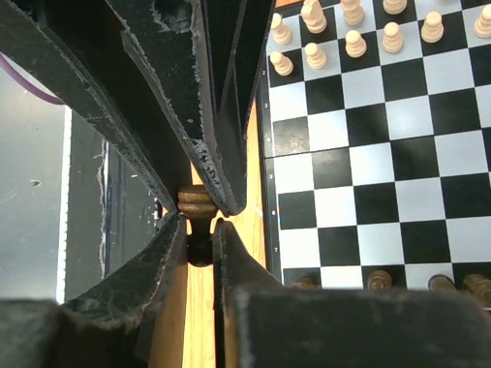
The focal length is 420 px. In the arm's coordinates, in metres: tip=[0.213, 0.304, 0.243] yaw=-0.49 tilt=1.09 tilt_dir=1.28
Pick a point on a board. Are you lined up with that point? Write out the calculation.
Board: pixel (444, 142)
Where the gripper would land if lowered straight down: (308, 241)
Gap right in the picture ≈ 0.106 m
Gap up in the picture ≈ 0.071 m
Picture right, in the arm's axes = (cos(yaw), sin(yaw)) = (cos(-0.49), sin(-0.49)) = (0.882, -0.471)
Picture up, in the arm's axes = (-sin(yaw), cos(yaw)) = (0.471, 0.882)
Move = gap right * picture right + gap up * picture up = 0.106 * (0.882, -0.471) + 0.071 * (0.471, 0.882) = (0.127, 0.013) m
Target = tip + move = (0.213, 0.304) + (0.127, 0.013) = (0.340, 0.317) m
Length of the move = sqrt(0.127^2 + 0.013^2) = 0.128 m
Lined up (within 0.02 m)? 0.128 >= 0.02, so no
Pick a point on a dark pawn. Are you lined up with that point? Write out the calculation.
Dark pawn: pixel (483, 283)
Where the gripper would land if lowered straight down: (308, 241)
Gap right in the picture ≈ 0.115 m
Gap up in the picture ≈ -0.028 m
Picture right, in the arm's axes = (cos(yaw), sin(yaw)) = (cos(-0.49), sin(-0.49)) = (0.882, -0.471)
Picture up, in the arm's axes = (-sin(yaw), cos(yaw)) = (0.471, 0.882)
Move = gap right * picture right + gap up * picture up = 0.115 * (0.882, -0.471) + (-0.028) * (0.471, 0.882) = (0.088, -0.079) m
Target = tip + move = (0.213, 0.304) + (0.088, -0.079) = (0.301, 0.225) m
Length of the move = sqrt(0.088^2 + (-0.079)^2) = 0.118 m
Lined up (within 0.02 m)? 0.118 >= 0.02, so no
